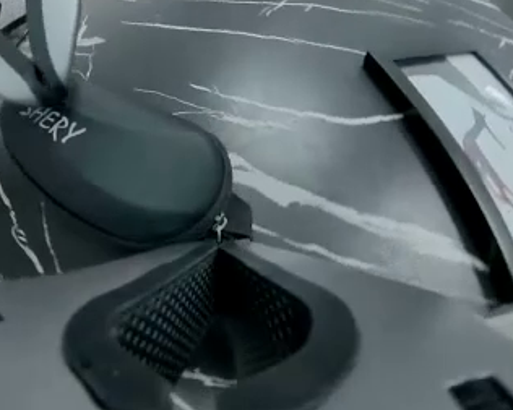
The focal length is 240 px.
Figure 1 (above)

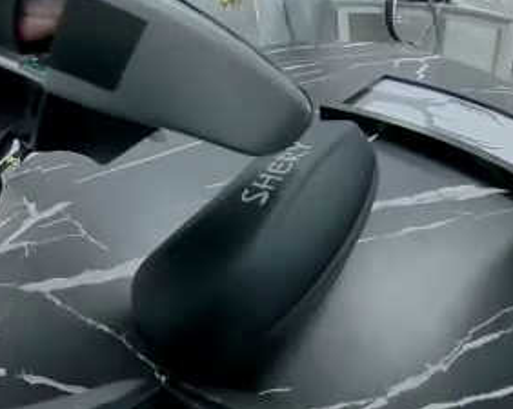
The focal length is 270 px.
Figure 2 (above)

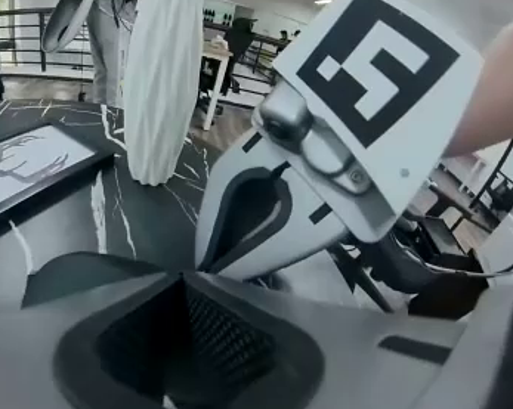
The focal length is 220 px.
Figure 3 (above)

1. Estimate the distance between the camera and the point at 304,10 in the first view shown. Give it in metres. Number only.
0.212
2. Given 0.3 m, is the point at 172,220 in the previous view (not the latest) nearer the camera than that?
Yes.
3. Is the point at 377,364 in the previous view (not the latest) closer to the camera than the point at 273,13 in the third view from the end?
Yes.
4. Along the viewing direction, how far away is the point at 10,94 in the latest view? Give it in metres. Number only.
1.270
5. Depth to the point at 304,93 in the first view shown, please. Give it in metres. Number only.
0.168
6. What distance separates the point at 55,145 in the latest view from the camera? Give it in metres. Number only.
0.200
